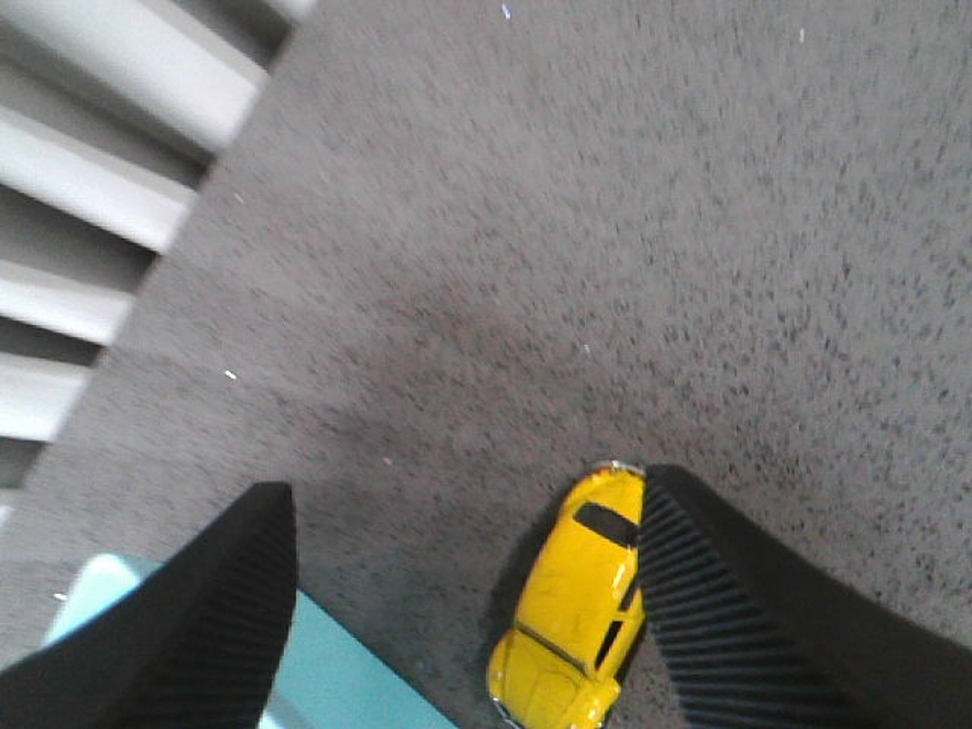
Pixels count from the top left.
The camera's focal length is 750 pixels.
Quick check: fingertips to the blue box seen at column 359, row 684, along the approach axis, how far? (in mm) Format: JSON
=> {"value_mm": 148}
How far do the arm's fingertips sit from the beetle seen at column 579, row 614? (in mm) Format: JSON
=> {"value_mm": 184}
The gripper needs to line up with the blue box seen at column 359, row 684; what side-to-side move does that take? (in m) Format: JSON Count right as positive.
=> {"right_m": -0.051}
